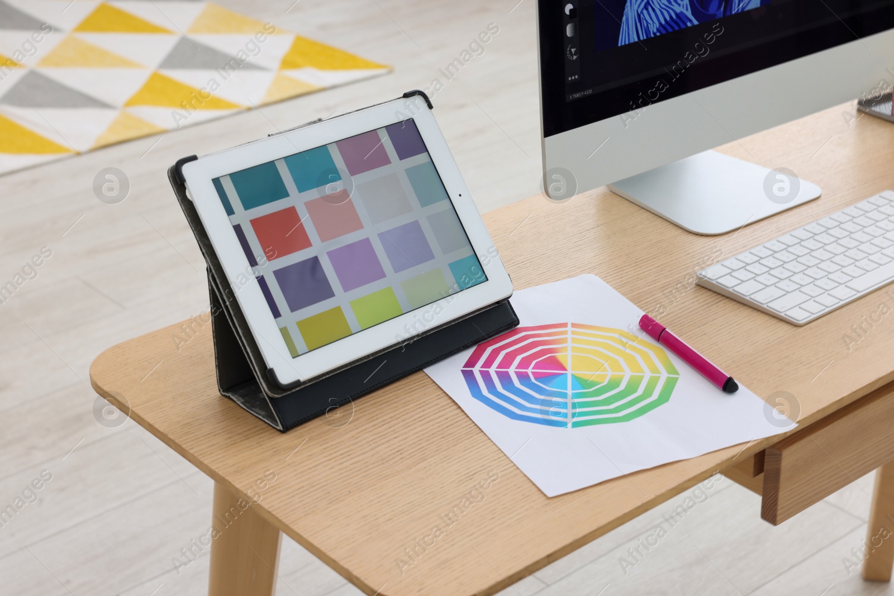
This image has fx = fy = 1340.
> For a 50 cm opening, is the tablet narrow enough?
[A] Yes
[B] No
A
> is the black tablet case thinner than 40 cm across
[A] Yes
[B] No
A
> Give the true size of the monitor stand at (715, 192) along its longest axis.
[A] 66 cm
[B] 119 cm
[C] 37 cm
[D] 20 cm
D
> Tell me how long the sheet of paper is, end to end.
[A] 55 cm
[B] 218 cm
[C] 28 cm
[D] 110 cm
C
